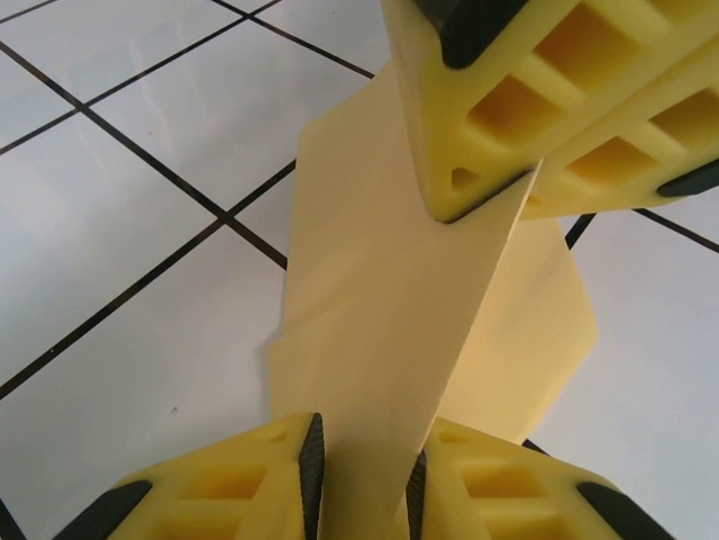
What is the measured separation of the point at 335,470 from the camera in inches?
4.01

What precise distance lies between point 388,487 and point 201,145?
0.499 feet

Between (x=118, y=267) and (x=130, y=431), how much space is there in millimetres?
58

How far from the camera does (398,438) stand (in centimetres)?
8.6

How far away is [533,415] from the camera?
0.122 meters

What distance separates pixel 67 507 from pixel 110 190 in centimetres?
11.1

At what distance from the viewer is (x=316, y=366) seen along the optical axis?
0.125m

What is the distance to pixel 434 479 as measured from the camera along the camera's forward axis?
0.065 metres

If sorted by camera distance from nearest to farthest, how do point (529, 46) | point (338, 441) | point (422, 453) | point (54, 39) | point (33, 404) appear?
1. point (529, 46)
2. point (422, 453)
3. point (338, 441)
4. point (33, 404)
5. point (54, 39)

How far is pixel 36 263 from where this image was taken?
0.152 meters

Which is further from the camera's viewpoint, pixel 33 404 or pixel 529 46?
pixel 33 404

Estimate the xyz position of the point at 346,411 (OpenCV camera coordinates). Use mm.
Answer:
(-3, 34, 108)

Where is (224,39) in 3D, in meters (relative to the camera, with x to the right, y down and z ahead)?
(-0.068, -0.119, 0.226)

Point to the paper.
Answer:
(382, 315)

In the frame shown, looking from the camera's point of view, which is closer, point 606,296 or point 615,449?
point 615,449

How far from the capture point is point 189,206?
0.541ft

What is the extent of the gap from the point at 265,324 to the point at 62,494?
6.7 centimetres

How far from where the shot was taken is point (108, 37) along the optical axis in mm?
228
